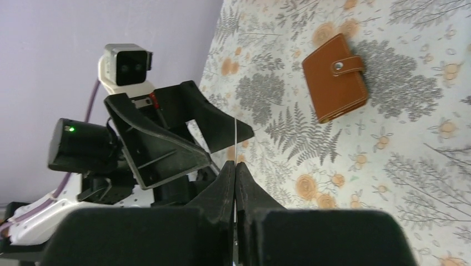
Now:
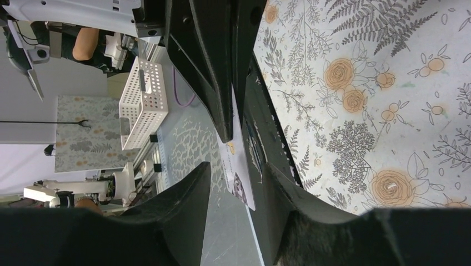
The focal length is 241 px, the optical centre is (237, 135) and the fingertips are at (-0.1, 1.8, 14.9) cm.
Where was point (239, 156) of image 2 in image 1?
out of view
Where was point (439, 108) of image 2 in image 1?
[382, 187]
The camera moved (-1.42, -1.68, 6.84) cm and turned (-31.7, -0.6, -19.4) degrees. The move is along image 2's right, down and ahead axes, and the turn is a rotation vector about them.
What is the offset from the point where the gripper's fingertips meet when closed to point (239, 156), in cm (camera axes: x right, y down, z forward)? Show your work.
Same point in image 1: out of view, so can't triangulate
Depth by eye ~ 16.1 cm
Right of the camera = (x - centre x) * depth / focal length = (239 - 237) * 16.1 / 241 = 0.1 cm
Down from the camera = (y - centre y) * depth / focal length = (156 - 135) * 16.1 / 241 = 1.4 cm
Offset = (right, down, depth) - fingertips = (0.1, 1.4, 16.1) - (-0.1, 1.8, 14.9) = (0.2, -0.4, 1.2) cm
Between the fingers? maybe
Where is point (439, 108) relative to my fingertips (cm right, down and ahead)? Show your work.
Same point in image 1: (382, 187)
Lens distortion: small
Corrected for the turn = (382, 187) rotated by (31.7, 0.6, 19.4) degrees = (380, 99)
Parallax in x = 380 - 439 = -59 px
Pixels from centre = 380 - 237 = 143 px
Depth = (focal length * move right - pixels from centre * move ahead) / parallax = (241 * (-1.42) - 143 * 6.84) / (-59) = (-342.22 - 978.12) / (-59) = -1320.34 / (-59) = 22.4 cm
Right of the camera ~ 19.0 cm
Down from the camera ~ -2.6 cm
Offset = (right, down, depth) - fingertips = (19.0, -2.6, 22.4) - (-0.1, 1.8, 14.9) = (19.1, -4.4, 7.5) cm
Between the fingers? no
